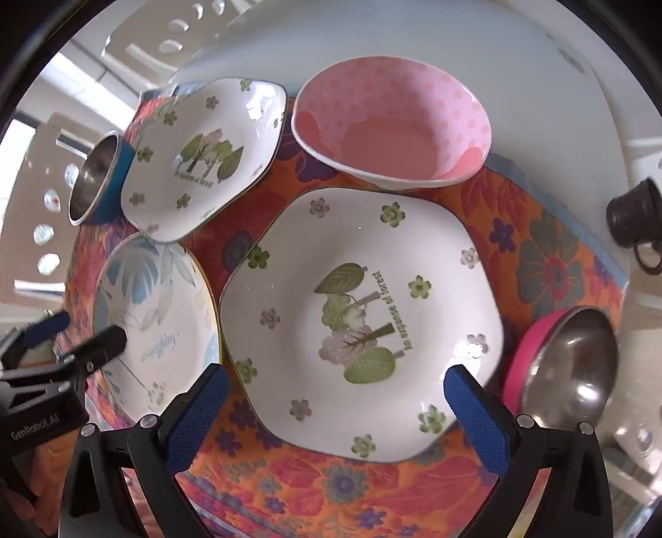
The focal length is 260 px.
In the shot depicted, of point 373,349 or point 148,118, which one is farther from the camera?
point 148,118

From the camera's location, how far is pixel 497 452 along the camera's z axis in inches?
2.20

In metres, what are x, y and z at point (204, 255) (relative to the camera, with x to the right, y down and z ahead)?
(-0.119, -0.032, 0.218)

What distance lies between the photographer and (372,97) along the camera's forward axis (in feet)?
0.562

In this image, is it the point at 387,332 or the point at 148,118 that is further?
the point at 148,118

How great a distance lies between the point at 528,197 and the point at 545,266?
0.230ft

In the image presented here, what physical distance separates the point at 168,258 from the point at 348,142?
204mm

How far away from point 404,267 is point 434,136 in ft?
0.389

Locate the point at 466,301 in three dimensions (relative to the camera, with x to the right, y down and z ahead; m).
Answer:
(0.095, 0.008, 0.163)

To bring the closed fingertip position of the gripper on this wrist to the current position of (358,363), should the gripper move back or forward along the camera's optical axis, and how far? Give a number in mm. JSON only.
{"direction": "forward", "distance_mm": 59}

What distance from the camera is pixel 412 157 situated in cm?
19.1

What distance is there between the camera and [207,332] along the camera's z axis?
0.214 metres

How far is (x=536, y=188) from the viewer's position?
0.613 ft

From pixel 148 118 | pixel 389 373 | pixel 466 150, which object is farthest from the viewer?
pixel 148 118

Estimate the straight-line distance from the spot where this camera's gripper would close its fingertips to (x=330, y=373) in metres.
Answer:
0.068

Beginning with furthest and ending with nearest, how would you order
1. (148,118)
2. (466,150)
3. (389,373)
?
(148,118) > (389,373) > (466,150)

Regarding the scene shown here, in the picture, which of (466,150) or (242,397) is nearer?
(466,150)

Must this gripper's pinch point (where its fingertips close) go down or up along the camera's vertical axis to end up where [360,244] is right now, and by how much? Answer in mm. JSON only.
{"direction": "up", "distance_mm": 71}

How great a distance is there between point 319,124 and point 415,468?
0.288 meters

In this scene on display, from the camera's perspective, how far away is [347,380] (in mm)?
188

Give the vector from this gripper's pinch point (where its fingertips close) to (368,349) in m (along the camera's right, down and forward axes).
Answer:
(0.027, 0.008, 0.060)

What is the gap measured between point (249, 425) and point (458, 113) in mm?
307

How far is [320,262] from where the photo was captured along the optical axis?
200mm

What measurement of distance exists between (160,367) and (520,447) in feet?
0.971

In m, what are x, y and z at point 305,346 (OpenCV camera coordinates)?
(-0.020, 0.044, 0.197)

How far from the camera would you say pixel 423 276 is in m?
0.181

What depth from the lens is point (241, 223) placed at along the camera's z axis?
0.705 feet
